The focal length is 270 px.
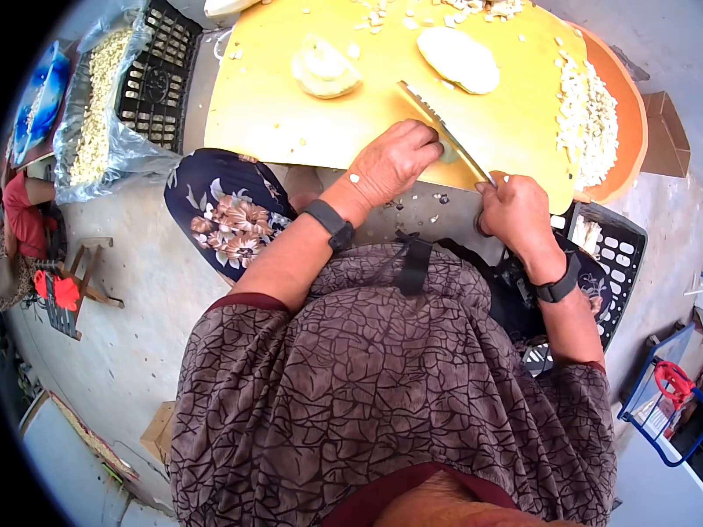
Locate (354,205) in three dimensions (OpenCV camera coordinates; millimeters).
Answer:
(3, -68, 313)

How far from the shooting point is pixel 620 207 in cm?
62.4

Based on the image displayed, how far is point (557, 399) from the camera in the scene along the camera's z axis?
8.14 inches

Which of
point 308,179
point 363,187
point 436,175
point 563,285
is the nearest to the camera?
point 563,285

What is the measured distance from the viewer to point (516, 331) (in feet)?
1.129

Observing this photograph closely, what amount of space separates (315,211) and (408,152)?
123 mm

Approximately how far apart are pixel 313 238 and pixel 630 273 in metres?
0.852

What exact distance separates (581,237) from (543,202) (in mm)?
630

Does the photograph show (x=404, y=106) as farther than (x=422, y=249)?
No

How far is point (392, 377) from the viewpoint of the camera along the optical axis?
197 mm

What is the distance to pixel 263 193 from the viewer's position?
1.092 ft

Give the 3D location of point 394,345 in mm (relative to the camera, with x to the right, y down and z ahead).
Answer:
(36, 71, 226)

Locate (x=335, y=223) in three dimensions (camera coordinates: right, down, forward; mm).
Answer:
(-18, -44, 300)

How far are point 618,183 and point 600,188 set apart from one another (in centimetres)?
10.2

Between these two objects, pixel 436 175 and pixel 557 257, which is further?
pixel 436 175

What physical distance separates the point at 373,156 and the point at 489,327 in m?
0.237

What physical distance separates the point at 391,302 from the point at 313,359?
0.093 m

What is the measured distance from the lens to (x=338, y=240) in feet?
1.046

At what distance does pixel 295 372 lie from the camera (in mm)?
189

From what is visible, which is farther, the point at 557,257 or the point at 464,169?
the point at 464,169

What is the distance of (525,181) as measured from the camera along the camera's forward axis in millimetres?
225

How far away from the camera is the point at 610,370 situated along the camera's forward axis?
0.897m

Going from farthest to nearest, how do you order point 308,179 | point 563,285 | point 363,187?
1. point 308,179
2. point 363,187
3. point 563,285
